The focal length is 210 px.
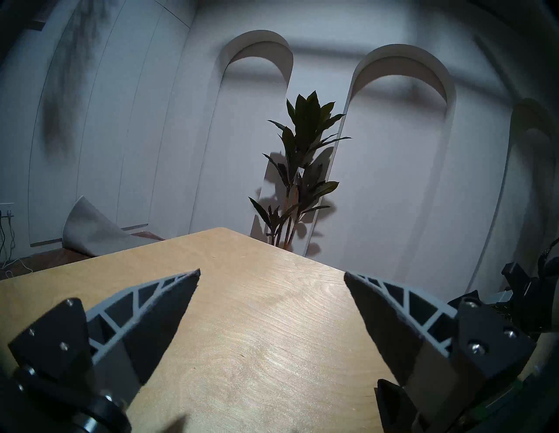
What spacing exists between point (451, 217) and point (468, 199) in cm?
18.0

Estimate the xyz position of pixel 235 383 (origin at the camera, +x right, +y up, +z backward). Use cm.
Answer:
(-3.8, -16.0, -18.2)

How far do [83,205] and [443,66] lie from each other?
3021 millimetres

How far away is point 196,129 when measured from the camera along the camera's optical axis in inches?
78.20

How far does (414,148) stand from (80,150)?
8.599 feet

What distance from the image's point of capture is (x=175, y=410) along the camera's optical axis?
138 millimetres

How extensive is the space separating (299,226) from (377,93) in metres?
1.289

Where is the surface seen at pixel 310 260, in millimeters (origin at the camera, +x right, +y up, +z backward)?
(91, -118, -551)

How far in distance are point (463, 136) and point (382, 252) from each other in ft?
3.547

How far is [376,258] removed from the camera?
174.8 centimetres

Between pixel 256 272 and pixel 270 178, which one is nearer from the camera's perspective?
pixel 256 272

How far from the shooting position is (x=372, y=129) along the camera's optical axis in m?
1.677

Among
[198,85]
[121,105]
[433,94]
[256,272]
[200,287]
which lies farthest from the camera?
[198,85]

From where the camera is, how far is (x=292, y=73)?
1.648 metres

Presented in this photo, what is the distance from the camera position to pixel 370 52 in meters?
1.443

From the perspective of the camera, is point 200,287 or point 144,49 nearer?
point 200,287

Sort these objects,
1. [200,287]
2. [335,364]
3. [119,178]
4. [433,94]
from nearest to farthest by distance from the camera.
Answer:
[335,364], [200,287], [433,94], [119,178]

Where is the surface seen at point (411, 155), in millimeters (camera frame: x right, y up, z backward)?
(1091, 477, -1591)

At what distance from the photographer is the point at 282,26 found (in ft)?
5.350

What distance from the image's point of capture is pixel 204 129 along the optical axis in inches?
81.65

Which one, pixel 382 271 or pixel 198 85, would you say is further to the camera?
pixel 198 85

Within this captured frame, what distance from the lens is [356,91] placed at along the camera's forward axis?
168.6 centimetres

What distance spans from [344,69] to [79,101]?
6.622 ft
